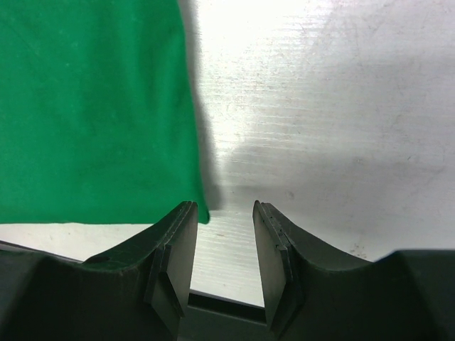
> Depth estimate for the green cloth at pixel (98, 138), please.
About 18.4 cm.
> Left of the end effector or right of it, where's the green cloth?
Left.
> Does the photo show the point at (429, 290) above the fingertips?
No.
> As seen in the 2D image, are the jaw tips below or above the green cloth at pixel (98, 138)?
Below.
